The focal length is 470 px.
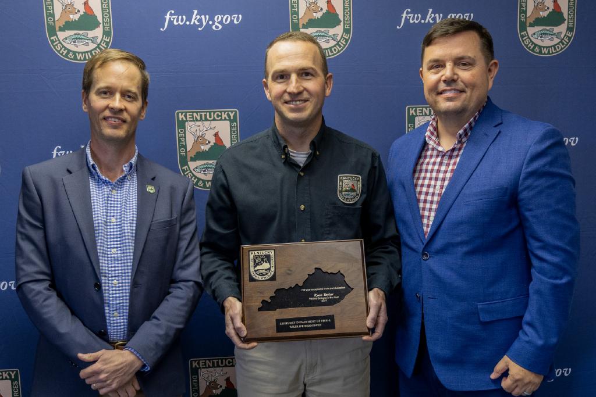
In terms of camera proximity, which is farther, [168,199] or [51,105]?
[51,105]

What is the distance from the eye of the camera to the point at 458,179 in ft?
5.18

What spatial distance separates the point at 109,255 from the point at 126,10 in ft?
3.85

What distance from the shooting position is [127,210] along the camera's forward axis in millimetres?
1723

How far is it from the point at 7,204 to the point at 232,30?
1.34 m

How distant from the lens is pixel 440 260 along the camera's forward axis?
161cm

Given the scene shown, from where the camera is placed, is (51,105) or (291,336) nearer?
(291,336)

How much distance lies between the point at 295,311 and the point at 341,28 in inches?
54.2

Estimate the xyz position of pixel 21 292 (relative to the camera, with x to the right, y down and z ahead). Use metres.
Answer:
(-0.95, 0.32, 1.62)

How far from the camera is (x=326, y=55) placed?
2.24 metres

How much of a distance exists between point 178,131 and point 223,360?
114 centimetres

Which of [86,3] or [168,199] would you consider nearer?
[168,199]

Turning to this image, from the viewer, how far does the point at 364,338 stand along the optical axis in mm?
1588

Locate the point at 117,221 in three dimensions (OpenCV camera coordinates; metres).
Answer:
(-0.65, 0.08, 1.70)

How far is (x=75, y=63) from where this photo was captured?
219 cm

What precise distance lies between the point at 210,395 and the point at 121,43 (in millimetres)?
1747

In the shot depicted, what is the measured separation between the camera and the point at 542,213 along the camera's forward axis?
1.49 m

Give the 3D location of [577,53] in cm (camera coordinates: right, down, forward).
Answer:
(138, -72, 234)

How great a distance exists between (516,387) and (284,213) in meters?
0.97

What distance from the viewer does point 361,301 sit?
5.21 ft

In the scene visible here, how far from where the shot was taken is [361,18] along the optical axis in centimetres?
225
